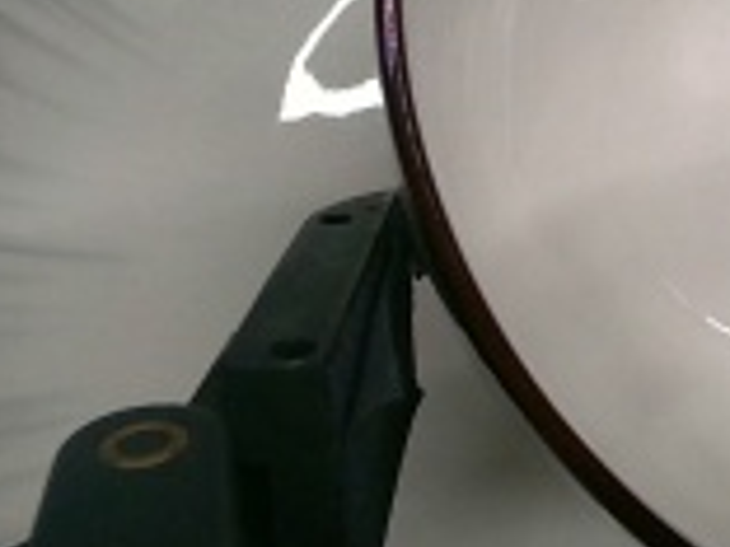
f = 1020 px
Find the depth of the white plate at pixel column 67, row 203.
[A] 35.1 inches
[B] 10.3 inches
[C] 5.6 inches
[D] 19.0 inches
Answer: [C]
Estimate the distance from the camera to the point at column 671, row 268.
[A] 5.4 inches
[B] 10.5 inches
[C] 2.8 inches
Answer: [A]
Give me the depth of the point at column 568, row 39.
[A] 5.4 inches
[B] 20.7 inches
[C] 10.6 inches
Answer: [A]
